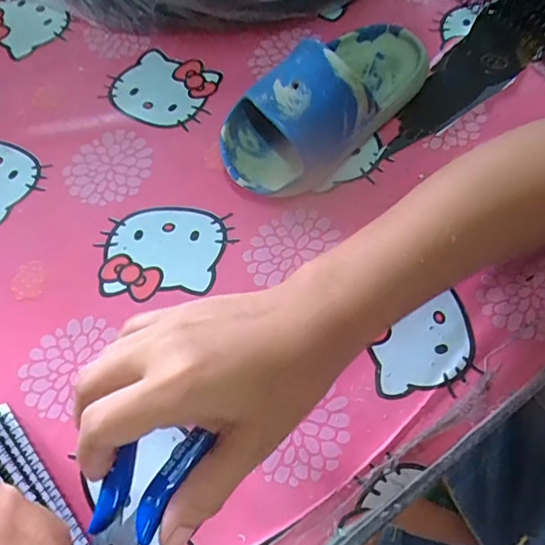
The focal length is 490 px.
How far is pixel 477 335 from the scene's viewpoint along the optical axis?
302 millimetres

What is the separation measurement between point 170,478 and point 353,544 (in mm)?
117

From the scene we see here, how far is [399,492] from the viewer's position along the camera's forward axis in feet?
0.892

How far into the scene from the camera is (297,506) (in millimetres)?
273

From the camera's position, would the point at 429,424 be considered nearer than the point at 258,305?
No

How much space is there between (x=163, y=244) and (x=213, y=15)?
0.194 m

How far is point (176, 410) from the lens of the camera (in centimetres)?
19.0

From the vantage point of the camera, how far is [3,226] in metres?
0.357

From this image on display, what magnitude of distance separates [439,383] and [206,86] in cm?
28.6

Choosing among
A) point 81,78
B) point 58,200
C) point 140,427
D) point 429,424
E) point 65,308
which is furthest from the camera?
point 81,78

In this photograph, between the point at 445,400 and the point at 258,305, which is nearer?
the point at 258,305

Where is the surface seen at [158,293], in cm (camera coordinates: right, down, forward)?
(-7.7, 1.4, 32.9)

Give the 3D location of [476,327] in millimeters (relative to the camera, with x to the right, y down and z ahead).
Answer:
(127, 34, 305)

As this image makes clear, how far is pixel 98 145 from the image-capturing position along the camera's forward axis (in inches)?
14.97

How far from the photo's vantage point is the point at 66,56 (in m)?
0.420

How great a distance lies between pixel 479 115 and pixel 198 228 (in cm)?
22.5

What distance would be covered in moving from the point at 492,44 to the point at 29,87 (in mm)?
370

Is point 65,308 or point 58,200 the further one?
point 58,200

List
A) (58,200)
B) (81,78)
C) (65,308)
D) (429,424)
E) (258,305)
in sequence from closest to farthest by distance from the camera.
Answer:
(258,305) < (429,424) < (65,308) < (58,200) < (81,78)

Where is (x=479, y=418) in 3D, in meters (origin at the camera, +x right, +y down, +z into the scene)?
(0.120, 0.085, 0.284)

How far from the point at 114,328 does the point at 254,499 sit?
0.139 m

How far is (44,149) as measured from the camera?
38.2cm

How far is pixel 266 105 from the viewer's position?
13.12 inches
